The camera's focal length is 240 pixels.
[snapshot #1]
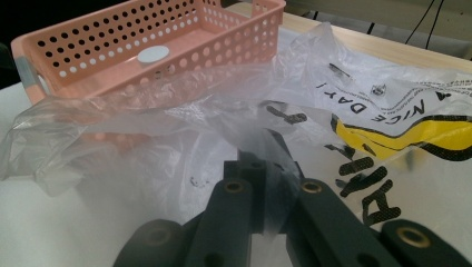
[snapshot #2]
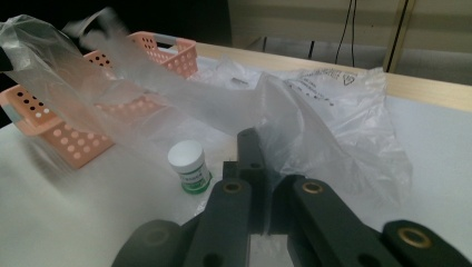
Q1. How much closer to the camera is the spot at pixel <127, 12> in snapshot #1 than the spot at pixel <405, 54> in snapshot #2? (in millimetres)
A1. 1205 millimeters.

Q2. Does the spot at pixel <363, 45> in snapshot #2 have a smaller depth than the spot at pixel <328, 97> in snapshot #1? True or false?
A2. False.

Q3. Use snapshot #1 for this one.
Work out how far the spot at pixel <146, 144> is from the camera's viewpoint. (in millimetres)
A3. 260 millimeters.

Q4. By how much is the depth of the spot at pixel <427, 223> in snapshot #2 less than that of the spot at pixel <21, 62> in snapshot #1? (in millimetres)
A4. 37 millimeters.

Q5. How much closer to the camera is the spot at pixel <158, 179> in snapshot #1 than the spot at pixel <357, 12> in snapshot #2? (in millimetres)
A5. 1050 millimeters.

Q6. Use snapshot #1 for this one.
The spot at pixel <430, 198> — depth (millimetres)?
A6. 196 millimeters.

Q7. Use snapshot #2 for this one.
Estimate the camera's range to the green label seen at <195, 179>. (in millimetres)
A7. 275 millimeters.

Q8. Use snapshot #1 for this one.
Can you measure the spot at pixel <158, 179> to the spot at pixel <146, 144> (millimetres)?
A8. 48 millimeters.

